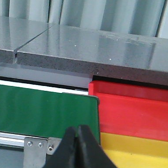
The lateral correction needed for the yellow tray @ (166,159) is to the right.
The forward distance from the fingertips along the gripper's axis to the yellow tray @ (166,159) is 22.4 centimetres.
